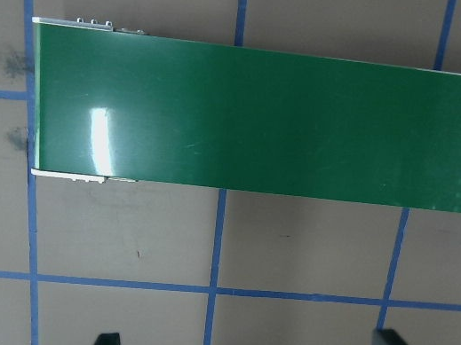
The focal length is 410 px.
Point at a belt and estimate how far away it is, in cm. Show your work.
Location: (280, 113)
Edge pixels: (255, 191), (270, 52)
Span in pixels = √((270 − 255)² + (191 − 52)²) = 140 px
Real span ≈ 14.6 cm
Depth = focal length × real span ÷ span in pixels = 410 × 14.6 ÷ 140 = 42.8 cm
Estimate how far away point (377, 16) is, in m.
0.476
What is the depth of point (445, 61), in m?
0.490
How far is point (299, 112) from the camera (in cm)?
43.0
